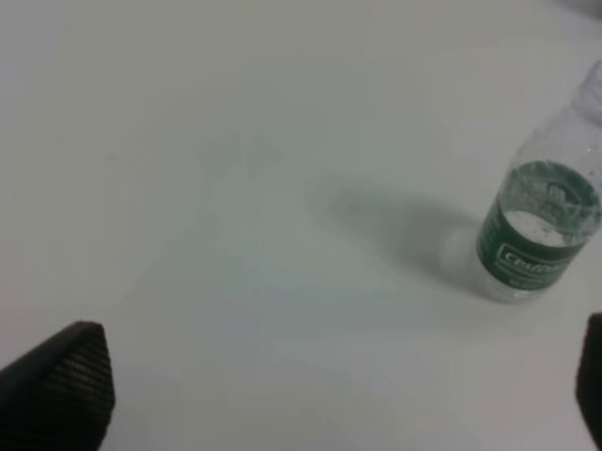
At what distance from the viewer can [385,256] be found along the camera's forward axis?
41.6cm

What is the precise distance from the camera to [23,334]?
38.1 cm

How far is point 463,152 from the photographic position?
48.1 centimetres

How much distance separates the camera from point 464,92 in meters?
0.53

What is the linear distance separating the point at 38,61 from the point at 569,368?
52.7cm

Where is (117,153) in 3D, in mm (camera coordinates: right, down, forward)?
(-154, -58, 484)

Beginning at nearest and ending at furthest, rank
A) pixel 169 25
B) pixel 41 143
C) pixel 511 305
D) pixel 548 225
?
pixel 548 225
pixel 511 305
pixel 41 143
pixel 169 25

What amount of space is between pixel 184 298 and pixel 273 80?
24.2cm

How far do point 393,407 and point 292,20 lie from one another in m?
0.41

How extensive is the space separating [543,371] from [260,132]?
0.947 feet

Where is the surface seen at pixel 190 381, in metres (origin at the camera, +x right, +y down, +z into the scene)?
(-0.069, 0.099, 0.359)

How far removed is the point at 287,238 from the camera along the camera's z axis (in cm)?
42.8

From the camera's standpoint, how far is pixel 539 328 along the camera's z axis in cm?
37.9

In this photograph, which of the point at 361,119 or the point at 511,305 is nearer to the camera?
the point at 511,305

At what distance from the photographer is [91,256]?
42.0 centimetres

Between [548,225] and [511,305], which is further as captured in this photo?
[511,305]

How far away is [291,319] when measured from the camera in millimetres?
385

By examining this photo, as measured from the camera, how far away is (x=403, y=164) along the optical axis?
47.4 centimetres

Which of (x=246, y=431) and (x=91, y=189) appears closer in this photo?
(x=246, y=431)

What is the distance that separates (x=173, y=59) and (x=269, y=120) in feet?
0.42

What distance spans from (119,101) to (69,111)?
0.04 meters

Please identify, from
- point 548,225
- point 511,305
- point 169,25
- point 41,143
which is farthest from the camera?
point 169,25

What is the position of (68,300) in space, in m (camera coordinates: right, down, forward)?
(-0.160, 0.054, 0.397)
